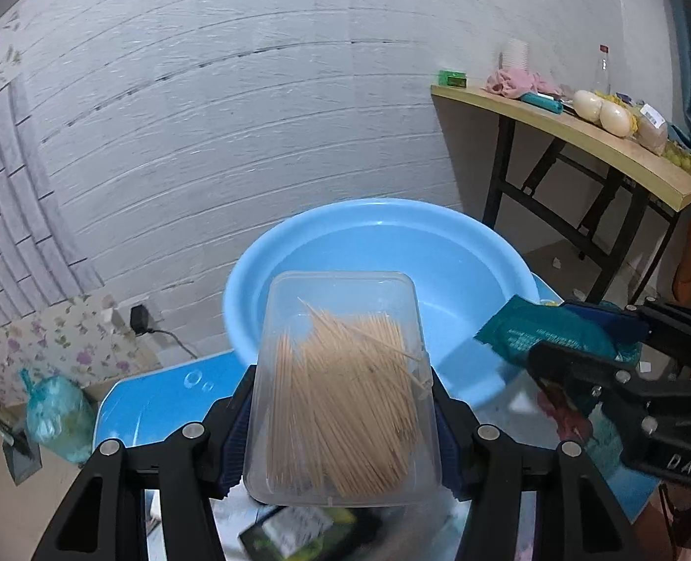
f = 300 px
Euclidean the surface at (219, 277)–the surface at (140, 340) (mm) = 337
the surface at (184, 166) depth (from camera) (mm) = 522
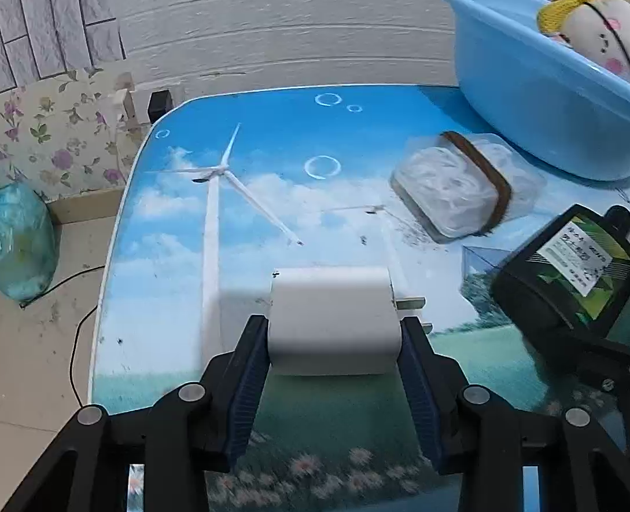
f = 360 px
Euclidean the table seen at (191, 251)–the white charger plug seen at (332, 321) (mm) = 88
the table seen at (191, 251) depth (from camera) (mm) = 169
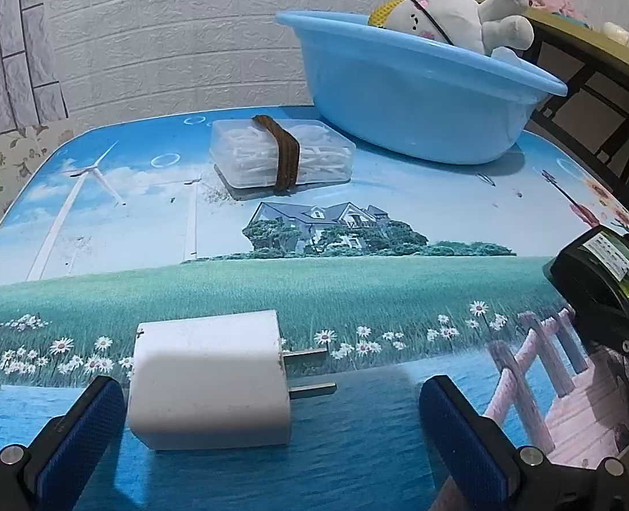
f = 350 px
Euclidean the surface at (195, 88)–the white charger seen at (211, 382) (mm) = 717
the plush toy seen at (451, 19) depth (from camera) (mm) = 177
